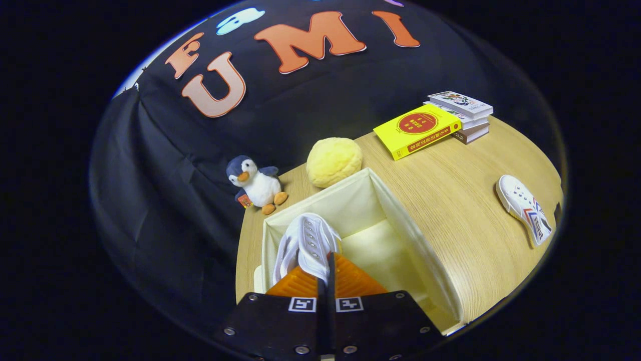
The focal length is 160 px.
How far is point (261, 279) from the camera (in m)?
0.335
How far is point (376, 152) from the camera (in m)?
0.495
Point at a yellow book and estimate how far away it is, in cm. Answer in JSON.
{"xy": [416, 130], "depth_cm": 40.3}
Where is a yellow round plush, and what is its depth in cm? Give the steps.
Position in the image: (334, 161)
Edges: (307, 172), (358, 145)
Span in pixels = sqrt((358 - 307)^2 + (172 - 145)^2) = 58 px
Actual span ≈ 15.6 cm
Distance from the camera = focal length * actual span / span in pixels = 160 * 15.6 / 58 = 43.0 cm
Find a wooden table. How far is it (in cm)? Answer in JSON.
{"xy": [465, 200], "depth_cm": 25.1}
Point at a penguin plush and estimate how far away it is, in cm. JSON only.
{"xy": [255, 184], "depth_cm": 48.8}
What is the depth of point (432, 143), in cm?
41.0
